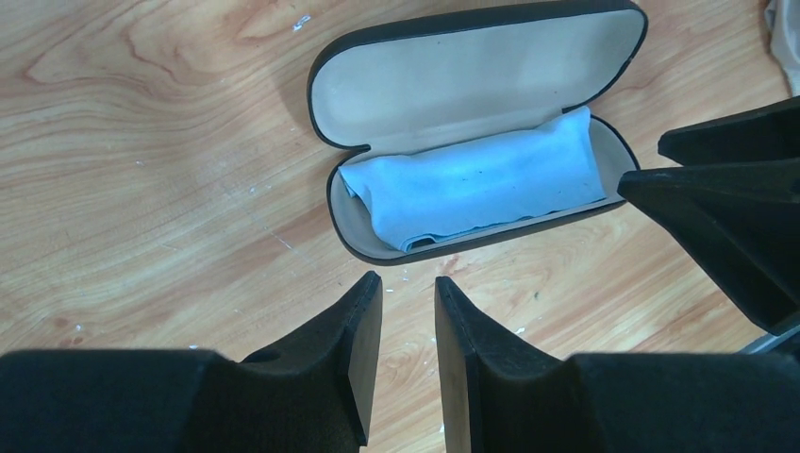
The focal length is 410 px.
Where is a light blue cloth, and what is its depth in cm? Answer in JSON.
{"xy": [445, 192], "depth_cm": 20.1}
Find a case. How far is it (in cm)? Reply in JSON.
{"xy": [431, 82], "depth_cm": 18.4}
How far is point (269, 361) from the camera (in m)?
0.070
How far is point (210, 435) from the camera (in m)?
0.033
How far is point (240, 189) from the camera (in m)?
0.196
